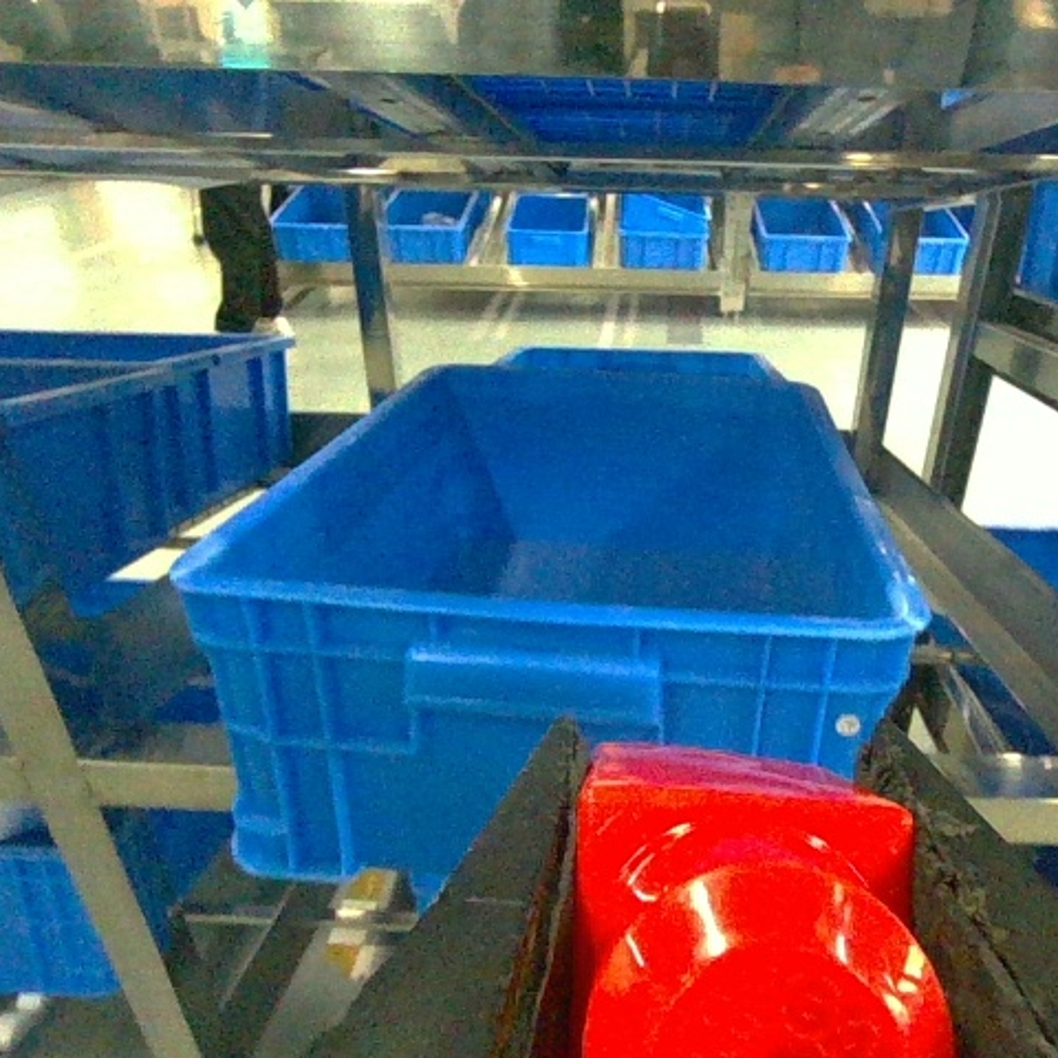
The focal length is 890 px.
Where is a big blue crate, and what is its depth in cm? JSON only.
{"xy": [660, 574], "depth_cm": 75.4}
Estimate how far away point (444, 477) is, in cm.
73.2
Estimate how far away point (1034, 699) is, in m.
0.64
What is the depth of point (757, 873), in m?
0.07
